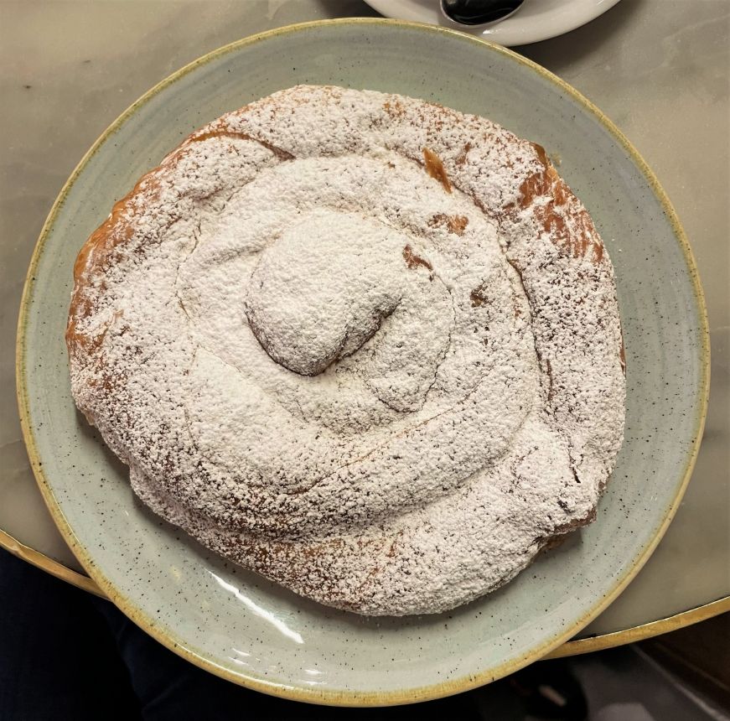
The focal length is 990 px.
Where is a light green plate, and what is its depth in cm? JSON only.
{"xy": [259, 608], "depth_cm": 38.2}
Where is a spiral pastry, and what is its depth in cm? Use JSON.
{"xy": [355, 346], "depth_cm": 35.1}
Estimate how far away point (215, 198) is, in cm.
36.0
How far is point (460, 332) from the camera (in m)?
0.354
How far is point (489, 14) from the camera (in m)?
0.397
